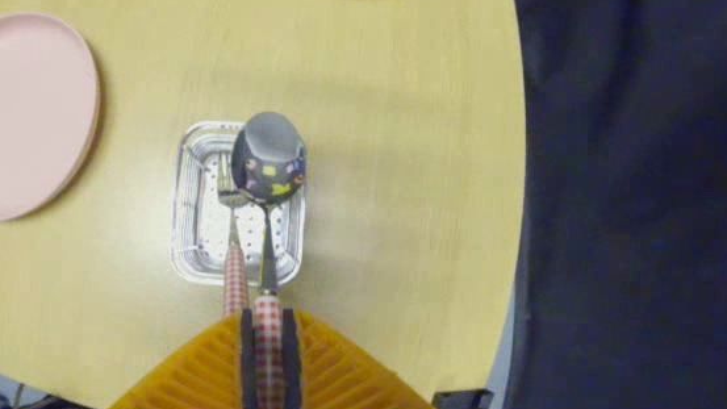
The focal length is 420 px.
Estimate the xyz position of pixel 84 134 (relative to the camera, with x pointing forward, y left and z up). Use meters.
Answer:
(0.274, 0.215, 0.056)

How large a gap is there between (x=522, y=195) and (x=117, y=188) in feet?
1.134

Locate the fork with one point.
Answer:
[234, 276]

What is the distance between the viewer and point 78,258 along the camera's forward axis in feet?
0.917

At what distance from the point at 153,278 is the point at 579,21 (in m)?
0.917

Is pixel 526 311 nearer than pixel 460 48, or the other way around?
pixel 460 48

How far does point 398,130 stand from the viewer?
0.349m

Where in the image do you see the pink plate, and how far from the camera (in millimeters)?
(9, 113), 266 millimeters

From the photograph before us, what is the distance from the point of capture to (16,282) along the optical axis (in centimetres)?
26.2

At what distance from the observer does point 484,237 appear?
1.171 ft

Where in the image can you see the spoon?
(268, 155)

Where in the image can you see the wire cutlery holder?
[196,229]

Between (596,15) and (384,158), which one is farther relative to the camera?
(596,15)

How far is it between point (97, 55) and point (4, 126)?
4.56 inches

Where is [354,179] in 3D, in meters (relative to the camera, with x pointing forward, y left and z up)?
(0.336, 0.007, 0.022)

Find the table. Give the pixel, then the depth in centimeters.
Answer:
(351, 124), 34.1 centimeters

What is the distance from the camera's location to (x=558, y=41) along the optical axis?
2.657 feet

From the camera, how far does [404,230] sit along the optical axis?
0.342 metres

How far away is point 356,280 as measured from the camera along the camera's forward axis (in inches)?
12.95

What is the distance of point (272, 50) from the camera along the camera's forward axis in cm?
33.2

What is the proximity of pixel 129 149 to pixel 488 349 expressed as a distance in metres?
0.363

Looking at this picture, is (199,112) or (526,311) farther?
(526,311)
